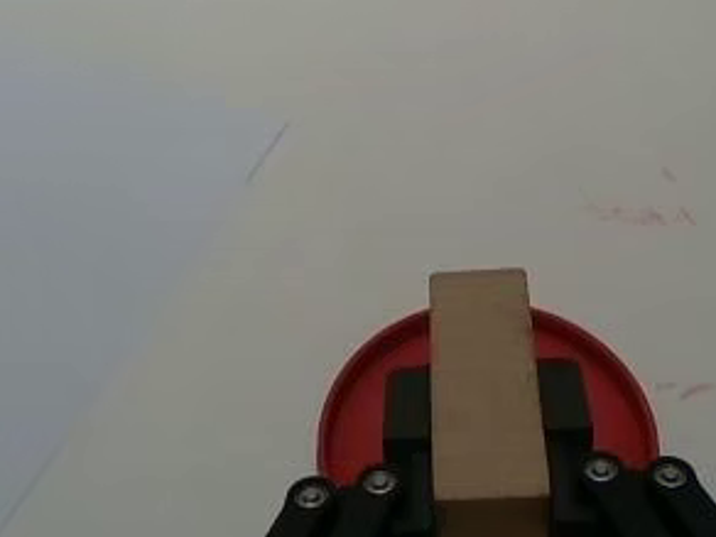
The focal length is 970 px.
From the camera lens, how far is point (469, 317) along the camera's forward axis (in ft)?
0.542

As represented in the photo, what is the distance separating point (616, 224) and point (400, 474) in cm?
11.5

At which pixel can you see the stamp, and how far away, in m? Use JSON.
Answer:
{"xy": [484, 354], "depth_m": 0.161}

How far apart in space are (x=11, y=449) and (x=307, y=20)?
0.148 metres

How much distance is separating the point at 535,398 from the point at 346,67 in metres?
0.152

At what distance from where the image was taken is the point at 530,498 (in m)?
0.146

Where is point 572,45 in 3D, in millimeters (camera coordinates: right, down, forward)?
(65, -67, 283)

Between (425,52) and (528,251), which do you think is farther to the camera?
(425,52)

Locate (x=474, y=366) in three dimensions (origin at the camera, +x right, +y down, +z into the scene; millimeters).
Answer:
(19, 16, 159)

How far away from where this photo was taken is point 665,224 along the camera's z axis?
0.242 metres

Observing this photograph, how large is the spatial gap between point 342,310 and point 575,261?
0.059m

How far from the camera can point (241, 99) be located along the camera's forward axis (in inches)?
10.81

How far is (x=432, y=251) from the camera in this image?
9.52 inches

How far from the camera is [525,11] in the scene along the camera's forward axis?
11.53 inches

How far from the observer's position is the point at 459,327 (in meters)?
0.164

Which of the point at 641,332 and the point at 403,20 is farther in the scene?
the point at 403,20

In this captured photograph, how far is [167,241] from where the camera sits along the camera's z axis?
0.811ft

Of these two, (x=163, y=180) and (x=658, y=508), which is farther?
(x=163, y=180)
